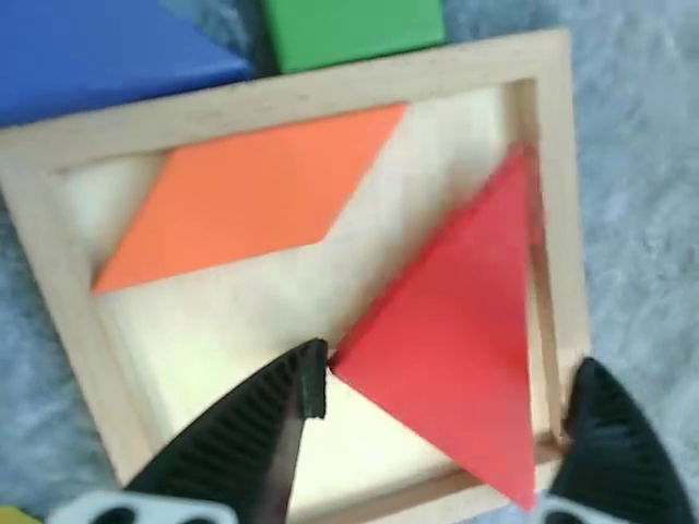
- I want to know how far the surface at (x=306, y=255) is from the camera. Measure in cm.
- About 11.6 cm
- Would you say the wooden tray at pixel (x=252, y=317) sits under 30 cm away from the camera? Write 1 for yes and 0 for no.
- 1
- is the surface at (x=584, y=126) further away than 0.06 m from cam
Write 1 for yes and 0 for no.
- 1
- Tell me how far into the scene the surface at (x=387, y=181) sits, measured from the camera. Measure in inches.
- About 4.6 in
